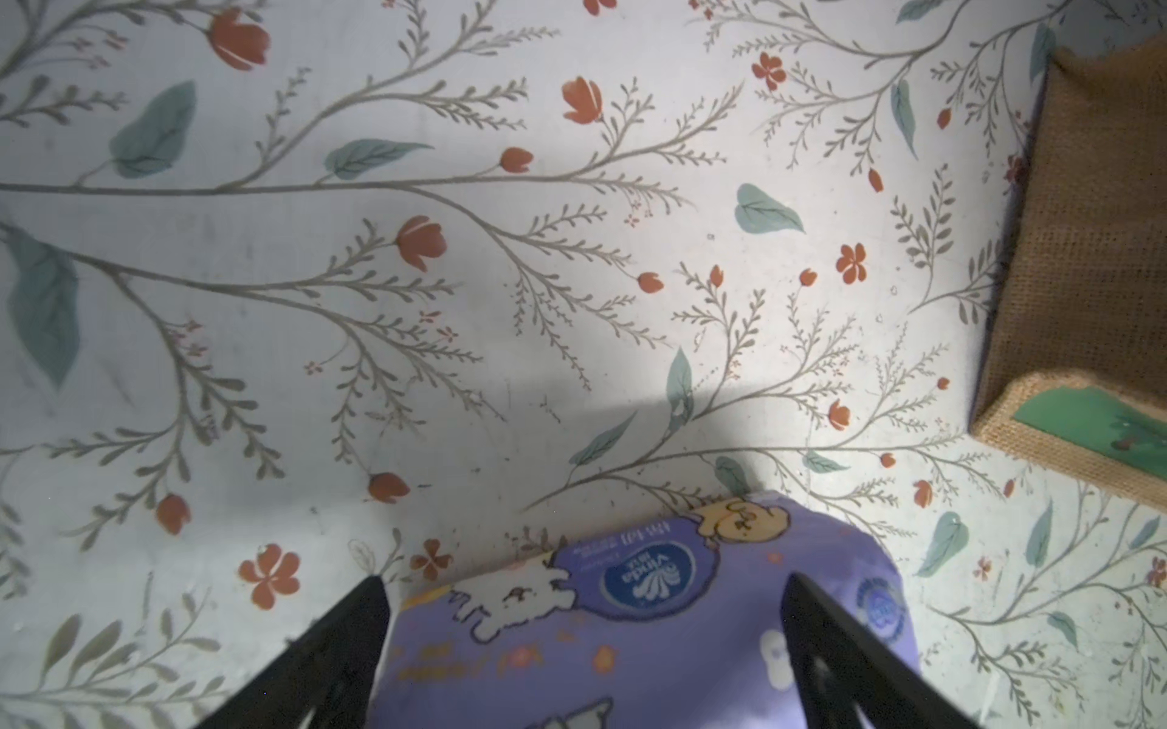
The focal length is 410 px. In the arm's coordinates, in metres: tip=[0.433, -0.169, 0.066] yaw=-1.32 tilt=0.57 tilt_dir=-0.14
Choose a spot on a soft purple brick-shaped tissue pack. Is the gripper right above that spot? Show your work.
Soft purple brick-shaped tissue pack: at (631, 630)
Going straight down, the gripper lands at: (559, 545)
Offset right in the picture ≈ 0.011 m
Offset up in the picture ≈ -0.009 m
Picture right, in the arm's axes = (cos(yaw), sin(yaw)) = (cos(-1.32), sin(-1.32)) = (0.248, -0.969)
Picture up, in the arm's axes = (-sin(yaw), cos(yaw)) = (0.969, 0.248)
Move = offset right · picture right + offset up · picture up = 0.011 · (0.248, -0.969) + (-0.009) · (0.969, 0.248) = (-0.006, -0.013) m
New position = tip + move = (0.433, -0.169) + (-0.006, -0.013) = (0.427, -0.182) m
Length of the move = √((-0.006)² + (-0.013)²) = 0.014 m
Lined up (within 0.02 m)? 0.014 < 0.02, so yes
